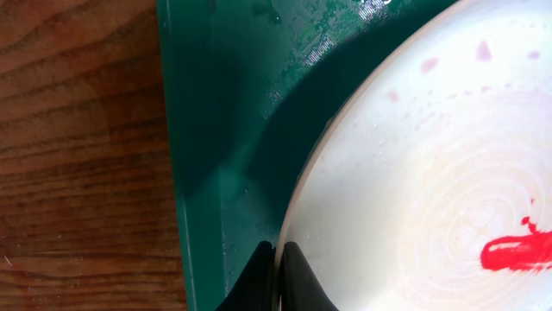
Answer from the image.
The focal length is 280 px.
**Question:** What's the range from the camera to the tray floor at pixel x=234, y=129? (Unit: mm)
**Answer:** 114 millimeters

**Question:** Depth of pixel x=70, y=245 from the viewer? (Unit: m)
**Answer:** 0.129 meters

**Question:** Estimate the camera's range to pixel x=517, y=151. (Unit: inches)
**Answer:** 4.3 inches

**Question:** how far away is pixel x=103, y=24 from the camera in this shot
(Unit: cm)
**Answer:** 10.0 centimeters

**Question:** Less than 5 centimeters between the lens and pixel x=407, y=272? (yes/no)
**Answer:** no

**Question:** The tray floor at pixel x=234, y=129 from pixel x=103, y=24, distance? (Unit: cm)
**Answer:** 6.0 centimeters

